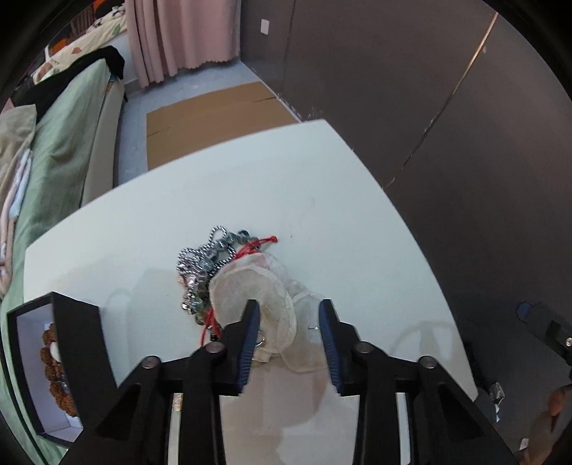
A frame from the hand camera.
If I'm looking through this camera, how far away is the white table located at 321,200? No need to be exact. Tell me briefly.
About 0.19 metres from the camera.
I need the actual distance from the sheer pouch located at 264,297 to the white table located at 321,200, not the on-screen one. No need to be exact. Tell me briefly.
Straight line: 0.10 metres.
Which is closer to where the photo was taken from, the sheer pouch located at 264,297 or the point at 148,246? Answer in a sentence.
The sheer pouch located at 264,297 is in front.
Please report the distance between the lens and the point at 180,216. No need to be exact. Tell me briefly.
Approximately 0.17 metres.
Now determine: the point at 293,201 or the point at 277,423, which is farther from the camera? Tell me briefly.
The point at 293,201.
Please report the distance between the lens and the point at 276,111. No need to be exact. Tell me briefly.
0.91 metres.
For this image, determine the depth of the point at 463,356. No need to be exact. Tell me briefly.
Somewhere near 0.14 metres.
